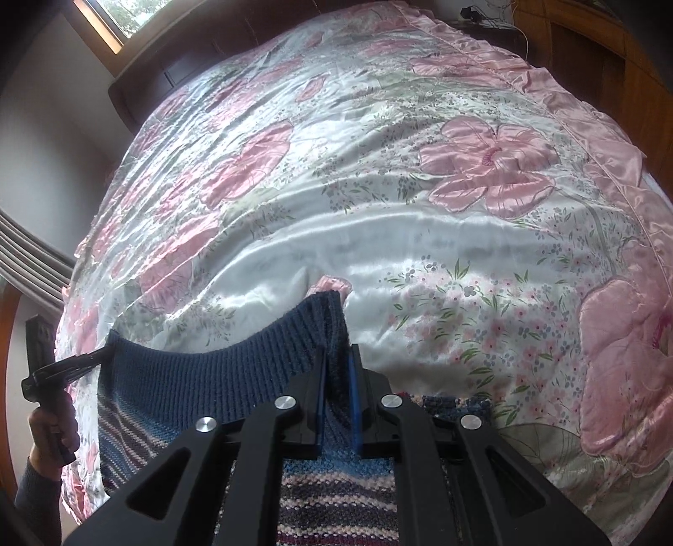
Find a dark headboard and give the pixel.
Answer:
(168,63)

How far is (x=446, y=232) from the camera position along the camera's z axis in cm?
17.6

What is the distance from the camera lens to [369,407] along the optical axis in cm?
7.6

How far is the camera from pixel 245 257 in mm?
270

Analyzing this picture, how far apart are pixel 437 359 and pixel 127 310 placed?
0.50 meters

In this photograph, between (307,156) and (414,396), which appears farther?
(307,156)

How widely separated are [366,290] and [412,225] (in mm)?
62

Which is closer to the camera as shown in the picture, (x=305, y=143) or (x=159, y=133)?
(x=305, y=143)

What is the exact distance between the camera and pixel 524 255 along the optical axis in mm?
145

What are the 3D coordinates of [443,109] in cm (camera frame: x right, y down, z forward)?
(13.3, -21.8, 24.4)

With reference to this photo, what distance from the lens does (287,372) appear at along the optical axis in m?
0.14

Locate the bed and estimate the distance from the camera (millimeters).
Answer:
(378, 209), 210 millimeters

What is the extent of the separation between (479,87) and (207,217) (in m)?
0.47

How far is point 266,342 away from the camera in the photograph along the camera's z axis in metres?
0.16

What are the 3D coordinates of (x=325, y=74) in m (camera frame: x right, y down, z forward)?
(-0.025, -0.470, 0.429)

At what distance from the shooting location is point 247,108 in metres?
0.51

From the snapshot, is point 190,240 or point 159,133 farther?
point 159,133

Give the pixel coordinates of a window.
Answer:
[109, 21]

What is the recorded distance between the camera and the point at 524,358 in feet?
0.41

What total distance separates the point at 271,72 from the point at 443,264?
84.6 centimetres
